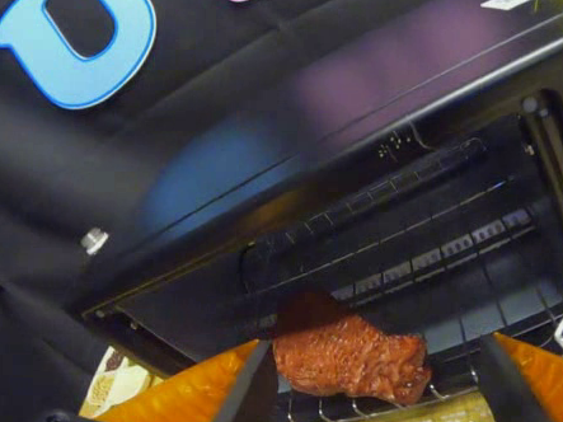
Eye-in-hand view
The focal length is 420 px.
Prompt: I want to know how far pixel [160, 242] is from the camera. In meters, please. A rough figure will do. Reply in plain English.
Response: Along the camera's viewing axis, pixel [160, 242] is 0.17 meters out.

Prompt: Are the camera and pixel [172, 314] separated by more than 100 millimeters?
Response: yep

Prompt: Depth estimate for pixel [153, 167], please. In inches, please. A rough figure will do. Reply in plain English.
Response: The estimated depth of pixel [153, 167] from the camera is 28 inches.

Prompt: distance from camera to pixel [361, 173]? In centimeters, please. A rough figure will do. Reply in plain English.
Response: The estimated depth of pixel [361, 173] from the camera is 12 centimeters.

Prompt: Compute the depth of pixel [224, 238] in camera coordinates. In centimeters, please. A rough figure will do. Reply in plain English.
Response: From where the picture was taken, pixel [224, 238] is about 15 centimeters away.

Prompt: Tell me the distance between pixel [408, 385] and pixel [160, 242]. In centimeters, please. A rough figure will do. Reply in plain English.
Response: The distance of pixel [408, 385] from pixel [160, 242] is about 13 centimeters.

